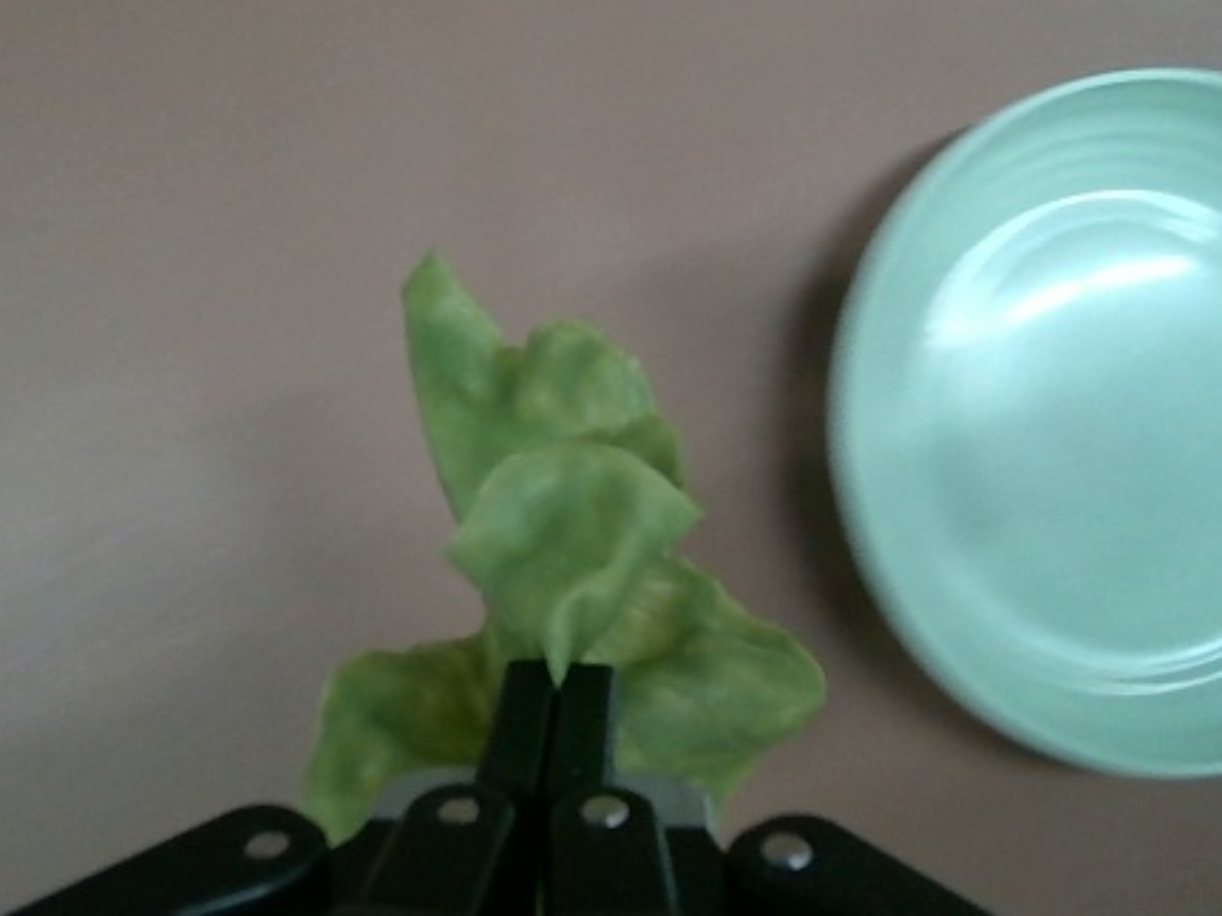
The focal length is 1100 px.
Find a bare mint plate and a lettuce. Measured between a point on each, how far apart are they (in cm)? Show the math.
Bare mint plate: at (1169, 418), depth ≈ 32.1 cm
Lettuce: at (559, 517), depth ≈ 15.6 cm
Difference across the image ≈ 16.9 cm
Depth difference = 32.1 − 15.6 = 16.5 cm
Total distance = √(difference across the image² + depth difference²) = √(16.9² + 16.5²) = 23.6 cm
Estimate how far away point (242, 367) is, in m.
0.31
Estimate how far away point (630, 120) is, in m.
0.32
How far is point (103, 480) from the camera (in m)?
0.30
